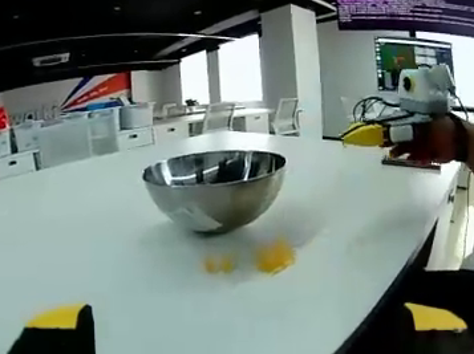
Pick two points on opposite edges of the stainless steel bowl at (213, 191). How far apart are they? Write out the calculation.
Physical span ≈ 15.7 cm
Opposite edges: (149, 192), (278, 192)
Apparent span = 278 - 149 = 129 px
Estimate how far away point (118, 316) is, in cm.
21.7
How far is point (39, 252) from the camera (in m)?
0.318
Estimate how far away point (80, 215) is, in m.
0.461
